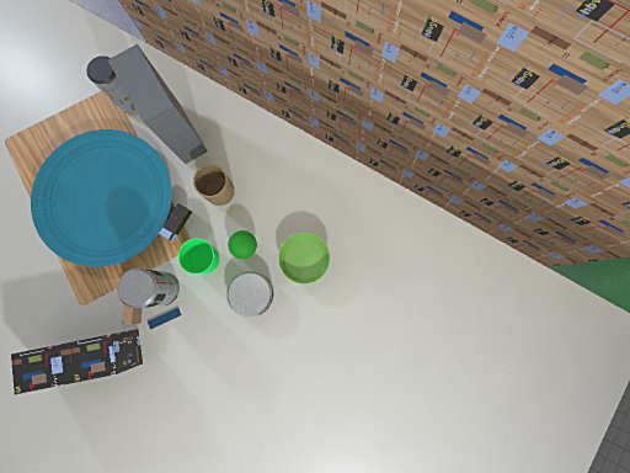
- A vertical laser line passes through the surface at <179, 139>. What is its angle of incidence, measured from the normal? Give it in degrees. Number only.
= 90
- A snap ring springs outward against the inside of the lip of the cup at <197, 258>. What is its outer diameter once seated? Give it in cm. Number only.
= 6.2
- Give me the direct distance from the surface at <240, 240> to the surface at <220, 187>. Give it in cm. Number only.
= 13.3
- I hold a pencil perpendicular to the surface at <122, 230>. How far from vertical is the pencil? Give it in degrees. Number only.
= 0
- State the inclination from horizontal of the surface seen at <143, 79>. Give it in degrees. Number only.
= 0
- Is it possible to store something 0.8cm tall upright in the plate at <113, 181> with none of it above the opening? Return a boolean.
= true
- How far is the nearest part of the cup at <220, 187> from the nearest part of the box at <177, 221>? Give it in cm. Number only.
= 3.7
